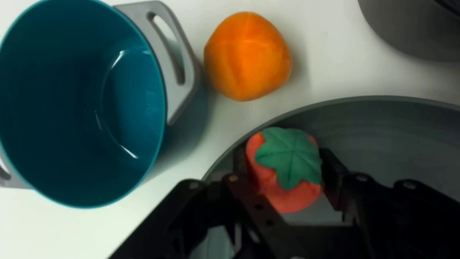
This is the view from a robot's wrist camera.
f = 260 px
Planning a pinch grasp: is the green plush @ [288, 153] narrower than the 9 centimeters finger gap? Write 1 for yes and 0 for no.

1

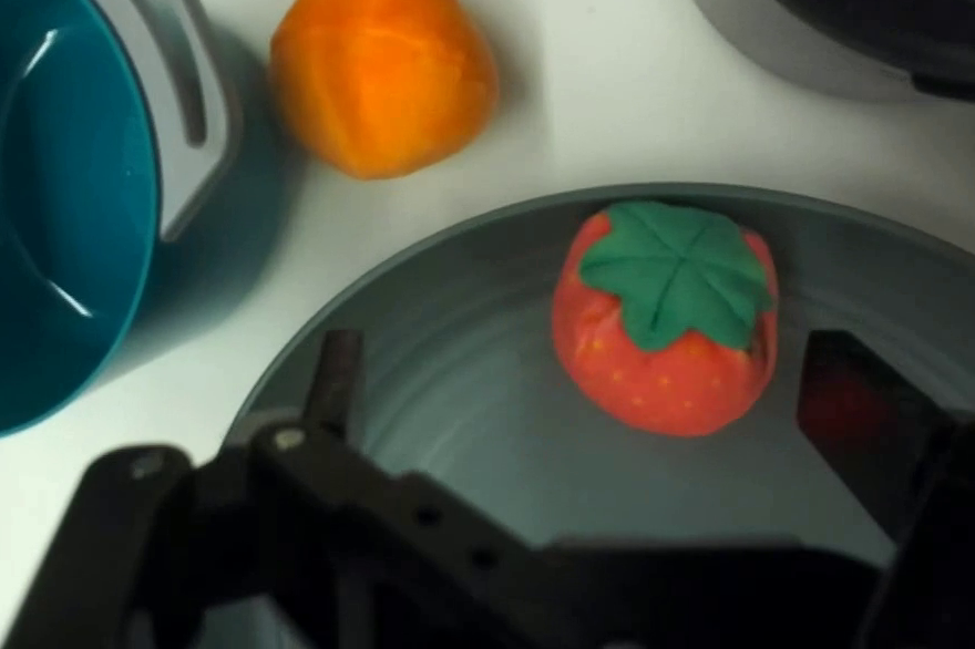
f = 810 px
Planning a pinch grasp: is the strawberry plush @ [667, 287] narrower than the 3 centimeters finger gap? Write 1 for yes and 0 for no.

0

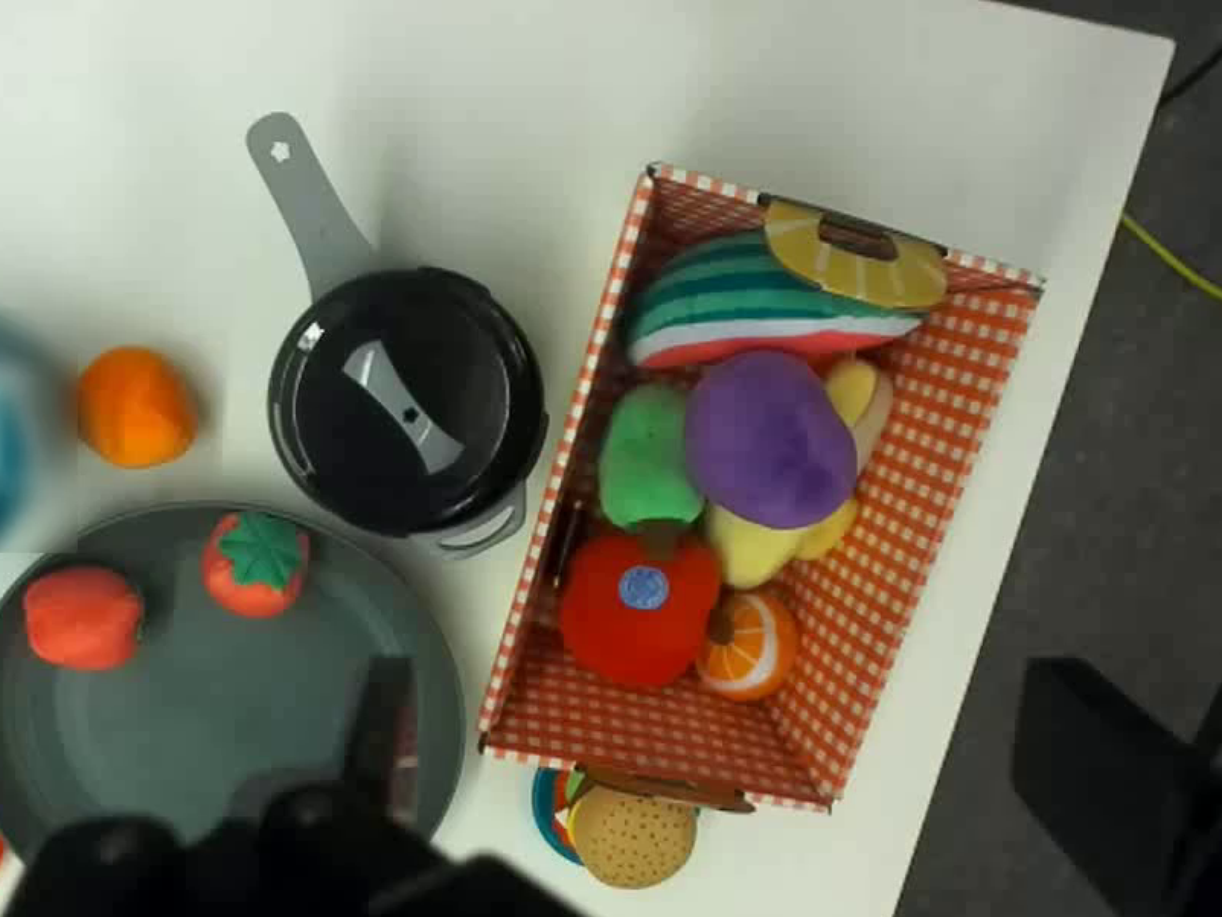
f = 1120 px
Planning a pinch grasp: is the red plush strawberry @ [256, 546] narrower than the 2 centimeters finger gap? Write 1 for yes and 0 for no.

0

